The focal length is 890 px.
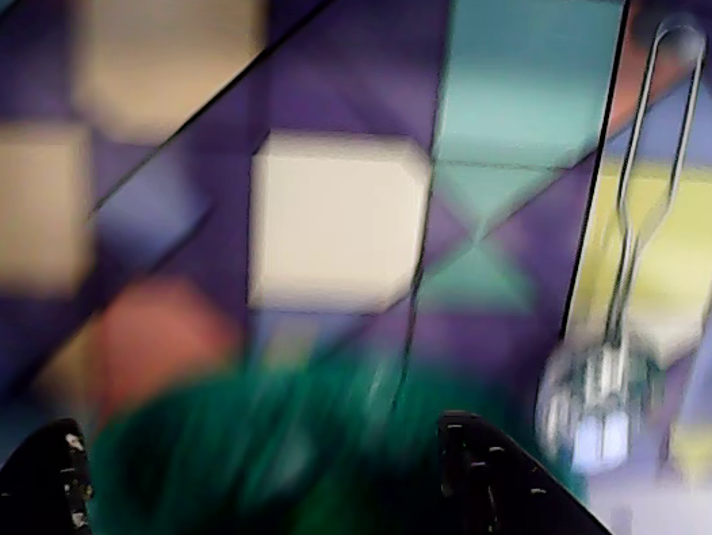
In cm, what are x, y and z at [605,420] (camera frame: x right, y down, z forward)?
(9.1, 5.6, 31.9)

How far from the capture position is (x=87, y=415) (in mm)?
319

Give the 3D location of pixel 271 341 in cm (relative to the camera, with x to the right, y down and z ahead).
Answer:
(-3.0, 2.6, 31.4)

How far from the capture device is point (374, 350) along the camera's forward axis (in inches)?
12.52

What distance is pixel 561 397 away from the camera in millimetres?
322

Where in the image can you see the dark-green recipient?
(302, 489)

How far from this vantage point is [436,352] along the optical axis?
320mm

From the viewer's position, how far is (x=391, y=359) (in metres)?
0.320

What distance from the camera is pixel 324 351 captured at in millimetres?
317

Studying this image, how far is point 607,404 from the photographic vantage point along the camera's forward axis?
31.8 centimetres

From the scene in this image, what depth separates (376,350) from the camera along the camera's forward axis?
0.318 m
